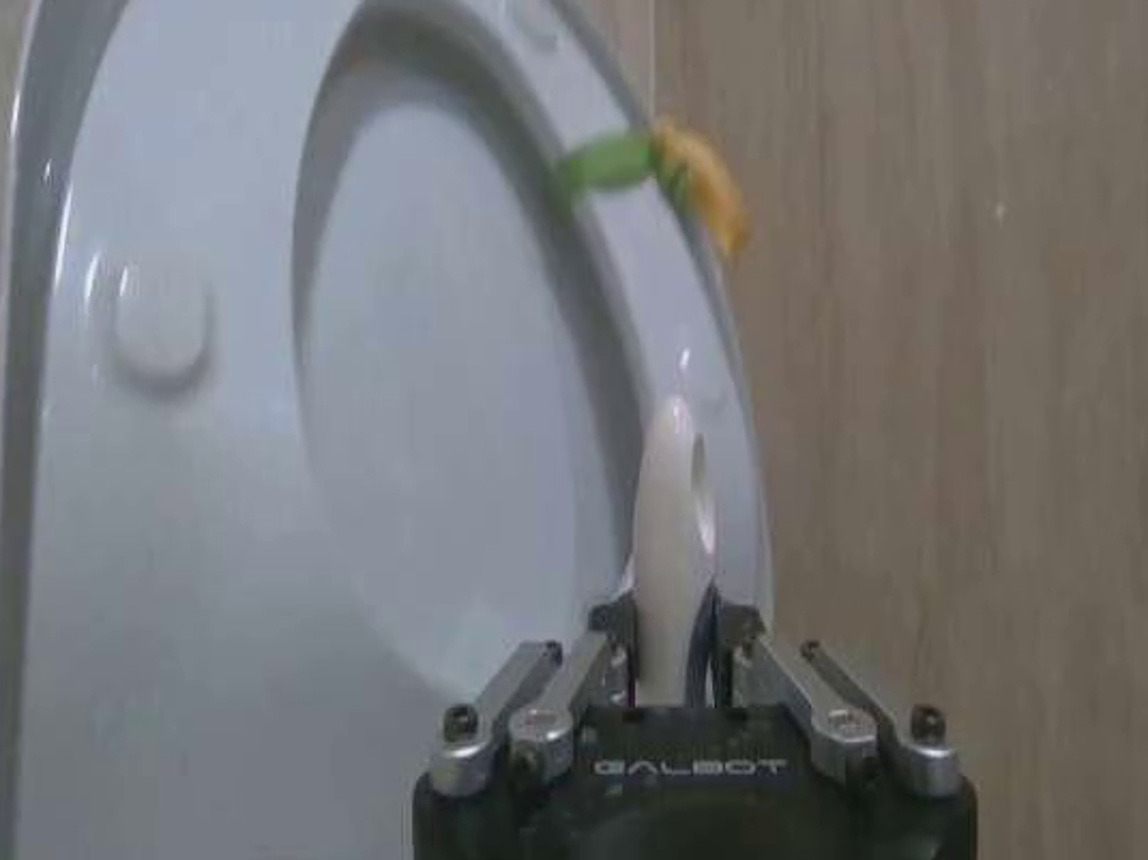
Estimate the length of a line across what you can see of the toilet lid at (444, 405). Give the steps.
Actual span ≈ 36.6 cm
Endpoints: (1, 391), (748, 415)
Apparent span = √((748 - 1)² + (415 - 391)²) = 747 px
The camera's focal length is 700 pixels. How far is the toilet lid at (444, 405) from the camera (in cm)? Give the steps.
Depth = focal length · actual span / apparent span = 700 · 36.6 / 747 = 34.3 cm
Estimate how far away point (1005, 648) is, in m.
0.64
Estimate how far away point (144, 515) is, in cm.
23.8
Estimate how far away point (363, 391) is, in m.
0.37
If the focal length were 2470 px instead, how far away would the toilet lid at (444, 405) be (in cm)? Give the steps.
Depth = focal length · actual span / apparent span = 2470 · 36.6 / 747 = 121.0 cm
